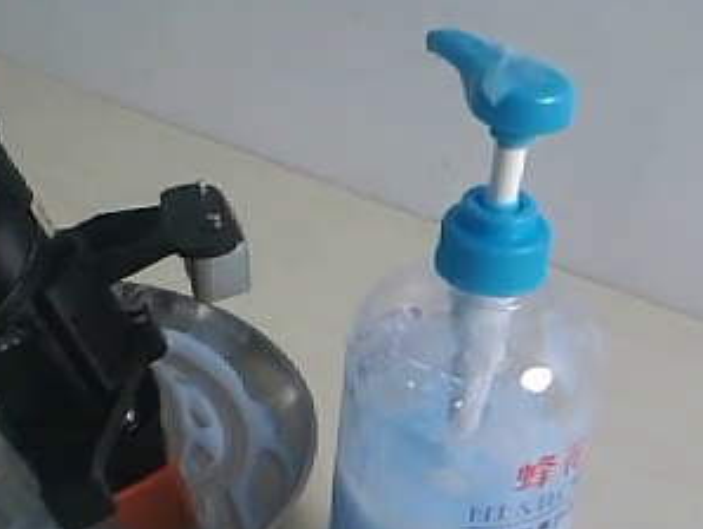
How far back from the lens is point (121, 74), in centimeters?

About 91.4 centimeters.

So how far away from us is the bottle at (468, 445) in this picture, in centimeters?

Its depth is about 36.2 centimeters.

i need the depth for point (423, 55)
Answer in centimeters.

It's roughly 75.4 centimeters from the lens.

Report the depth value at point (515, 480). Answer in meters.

0.364 meters, roughly.

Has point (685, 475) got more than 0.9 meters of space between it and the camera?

No.

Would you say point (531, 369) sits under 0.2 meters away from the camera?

No.

